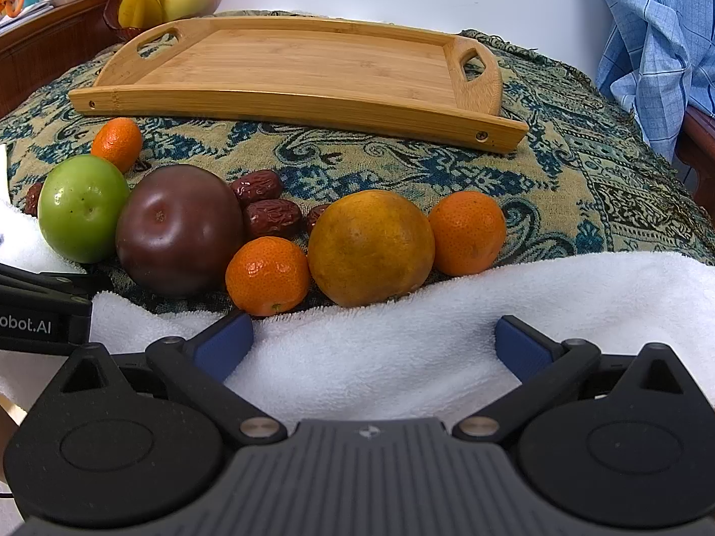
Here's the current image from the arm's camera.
Width across the large yellow-orange fruit at 371,247, please. -> roughly 2.0 inches
i need the depth for the large yellow-orange fruit at 371,247 -> roughly 5.5 inches
Which has the lower depth value, the green apple or the wooden tray at 390,81? -> the green apple
